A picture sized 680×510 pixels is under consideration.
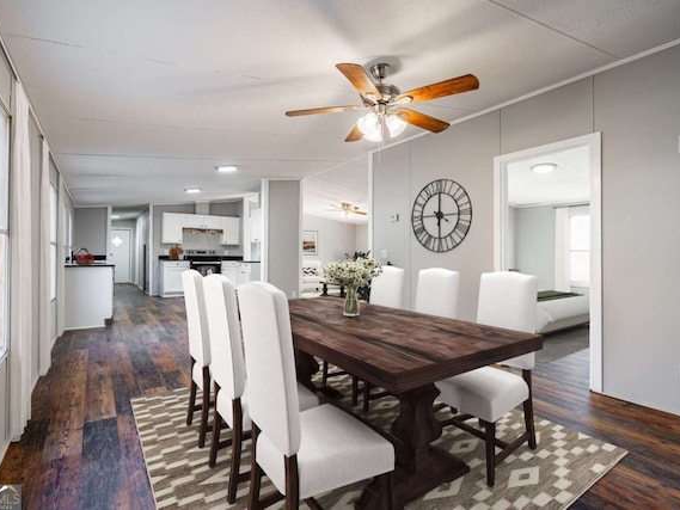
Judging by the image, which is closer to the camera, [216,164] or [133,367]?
[133,367]

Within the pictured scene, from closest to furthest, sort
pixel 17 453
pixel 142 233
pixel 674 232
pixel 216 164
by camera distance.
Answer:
pixel 17 453
pixel 674 232
pixel 216 164
pixel 142 233

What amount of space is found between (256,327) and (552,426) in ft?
6.97

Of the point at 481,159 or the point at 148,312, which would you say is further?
the point at 148,312

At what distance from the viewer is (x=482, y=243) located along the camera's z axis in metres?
3.74

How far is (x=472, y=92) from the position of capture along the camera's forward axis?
3187mm

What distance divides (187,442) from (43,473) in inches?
26.9

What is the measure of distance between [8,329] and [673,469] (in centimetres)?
369

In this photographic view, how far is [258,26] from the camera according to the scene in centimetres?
211

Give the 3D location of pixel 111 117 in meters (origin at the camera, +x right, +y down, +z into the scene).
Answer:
(-2.07, -1.25, 3.31)

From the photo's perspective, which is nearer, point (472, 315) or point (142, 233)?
point (472, 315)

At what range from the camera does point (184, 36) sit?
216cm

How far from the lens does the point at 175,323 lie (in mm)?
5789

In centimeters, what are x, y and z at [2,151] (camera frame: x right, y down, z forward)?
(-197, -61, 212)

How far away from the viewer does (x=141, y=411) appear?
8.50 ft

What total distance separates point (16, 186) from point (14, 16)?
911 mm

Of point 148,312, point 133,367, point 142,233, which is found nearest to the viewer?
point 133,367

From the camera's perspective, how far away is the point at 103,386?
3083 millimetres

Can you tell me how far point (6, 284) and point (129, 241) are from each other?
41.8 ft

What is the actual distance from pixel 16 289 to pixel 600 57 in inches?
163

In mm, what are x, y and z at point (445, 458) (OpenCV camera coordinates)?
(538, 1043, 1938)

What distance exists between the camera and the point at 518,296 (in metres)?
2.28

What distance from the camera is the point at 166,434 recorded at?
2271mm
